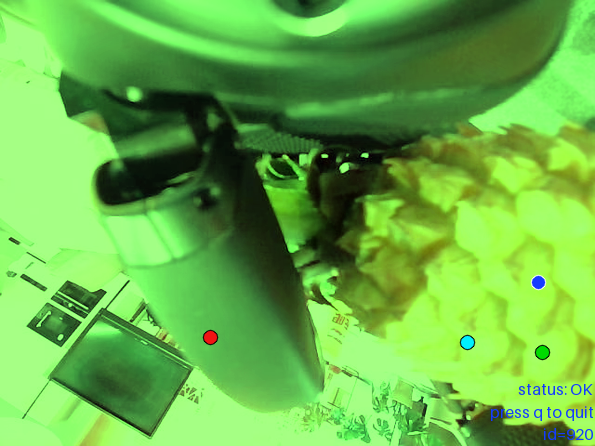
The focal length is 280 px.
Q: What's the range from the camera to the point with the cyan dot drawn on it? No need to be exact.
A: 74 mm.
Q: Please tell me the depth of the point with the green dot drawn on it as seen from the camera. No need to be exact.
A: 68 mm.
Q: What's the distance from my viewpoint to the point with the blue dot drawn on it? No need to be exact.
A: 66 mm.
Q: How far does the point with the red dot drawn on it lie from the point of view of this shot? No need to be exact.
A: 68 mm.
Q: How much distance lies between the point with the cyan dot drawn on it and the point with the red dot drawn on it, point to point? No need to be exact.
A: 67 mm.
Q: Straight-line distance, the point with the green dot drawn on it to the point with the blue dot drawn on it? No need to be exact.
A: 18 mm.
